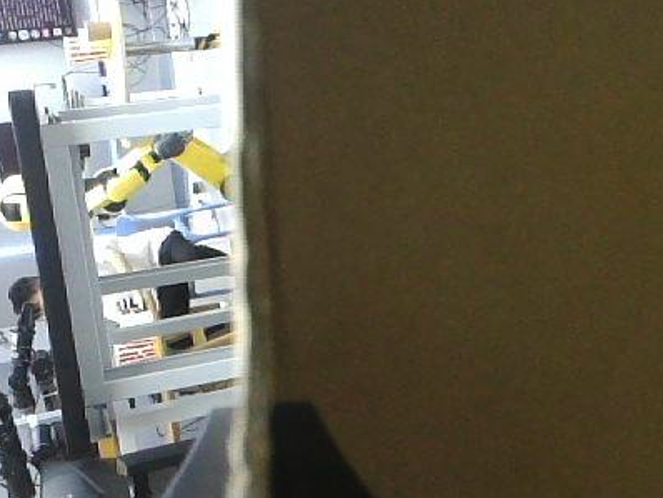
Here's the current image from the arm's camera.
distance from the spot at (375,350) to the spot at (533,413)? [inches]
1.2 in
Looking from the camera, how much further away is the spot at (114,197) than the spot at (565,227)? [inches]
98.2 in
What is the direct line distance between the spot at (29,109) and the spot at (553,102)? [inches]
53.5 in
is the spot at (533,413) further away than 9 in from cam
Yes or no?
No
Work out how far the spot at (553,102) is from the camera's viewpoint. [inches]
5.5 in
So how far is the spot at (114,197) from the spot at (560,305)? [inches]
102.7 in
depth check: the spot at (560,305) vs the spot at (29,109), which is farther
The spot at (29,109)
